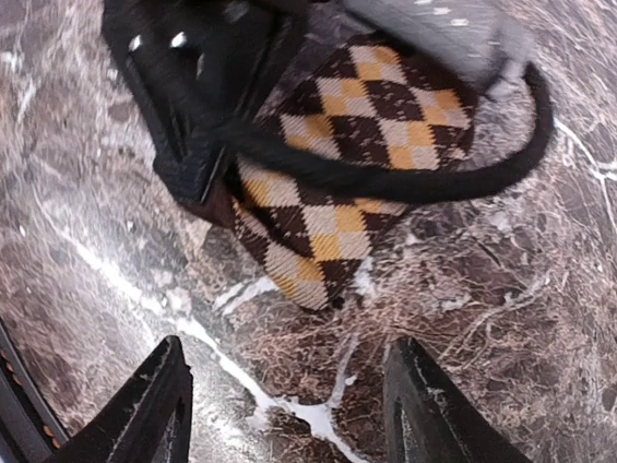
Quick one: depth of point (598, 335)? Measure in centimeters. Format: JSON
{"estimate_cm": 16.8}
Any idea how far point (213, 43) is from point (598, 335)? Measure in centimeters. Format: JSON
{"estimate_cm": 23.9}
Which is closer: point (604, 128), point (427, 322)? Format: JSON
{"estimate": "point (427, 322)"}
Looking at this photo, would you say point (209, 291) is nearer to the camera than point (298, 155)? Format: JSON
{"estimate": false}
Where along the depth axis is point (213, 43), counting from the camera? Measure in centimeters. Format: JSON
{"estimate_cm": 9.8}
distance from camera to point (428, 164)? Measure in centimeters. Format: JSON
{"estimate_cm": 16.8}
